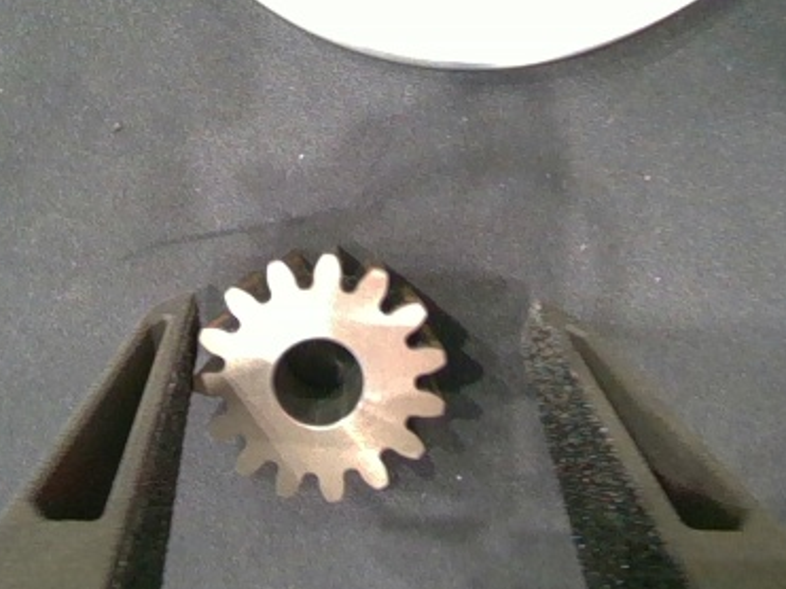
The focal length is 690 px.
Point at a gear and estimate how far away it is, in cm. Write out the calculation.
Position in the image: (284, 384)
Edges: (228, 403), (430, 345)
Span in the image = √((430 − 228)² + (403 − 345)²) = 210 px
True span ≈ 3.4 cm
Depth = focal length × true span ÷ span in the image = 690 × 3.4 ÷ 210 = 11.2 cm
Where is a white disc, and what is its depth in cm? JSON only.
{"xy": [448, 13], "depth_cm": 12.3}
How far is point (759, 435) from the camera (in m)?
0.14
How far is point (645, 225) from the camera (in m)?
0.13
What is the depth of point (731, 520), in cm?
8.0
